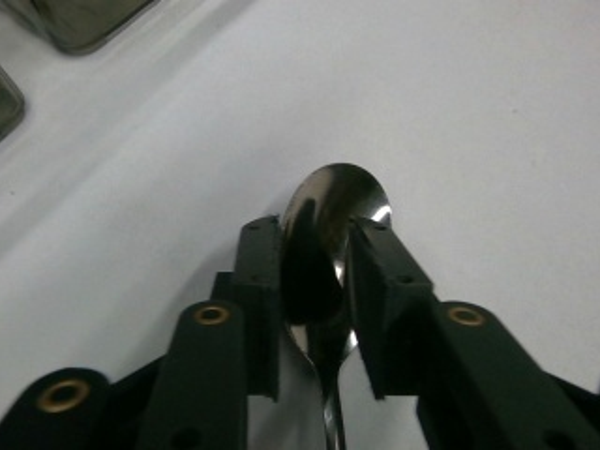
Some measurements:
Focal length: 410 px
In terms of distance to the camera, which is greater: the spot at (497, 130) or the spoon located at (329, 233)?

The spot at (497, 130)

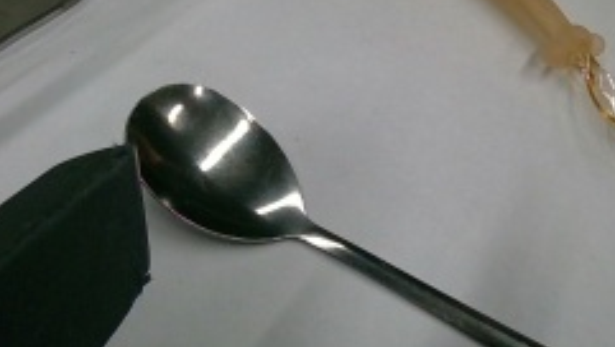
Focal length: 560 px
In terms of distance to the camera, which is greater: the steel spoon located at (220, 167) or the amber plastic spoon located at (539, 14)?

The amber plastic spoon

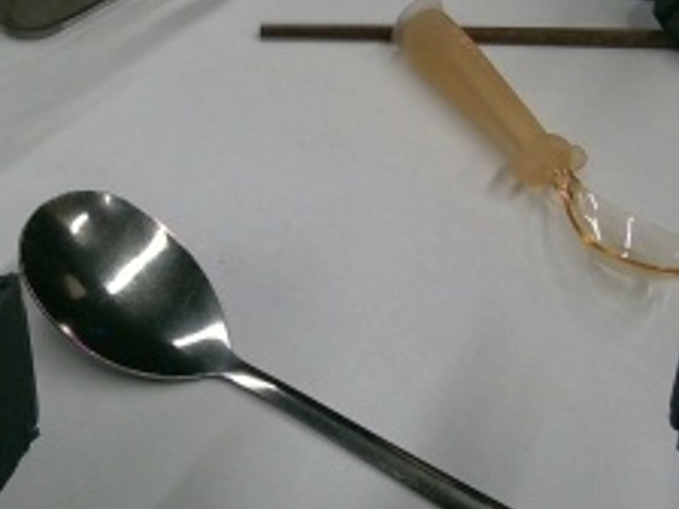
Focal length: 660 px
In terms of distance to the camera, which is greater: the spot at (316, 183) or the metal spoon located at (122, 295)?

The spot at (316, 183)

